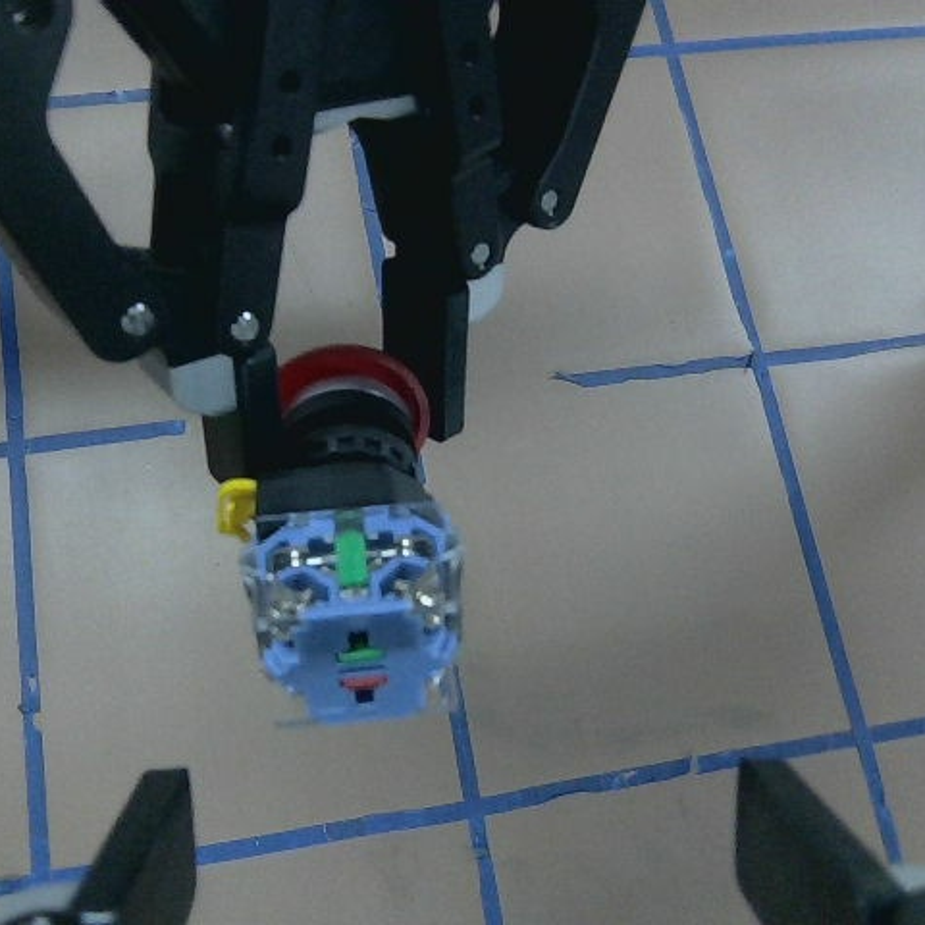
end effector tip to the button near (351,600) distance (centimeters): 4
